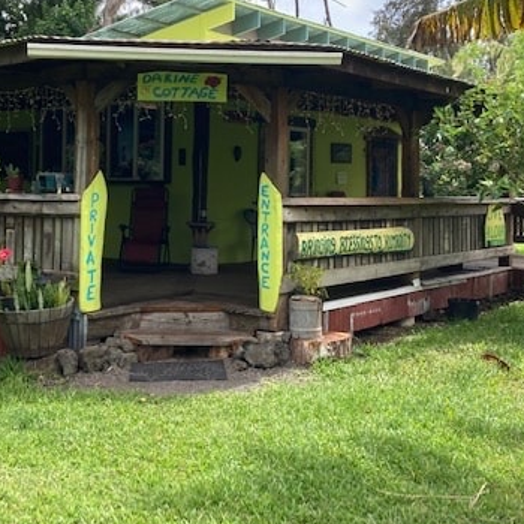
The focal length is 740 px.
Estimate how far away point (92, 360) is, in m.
6.176
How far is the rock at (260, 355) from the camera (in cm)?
638.3
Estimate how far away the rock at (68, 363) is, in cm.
610.5
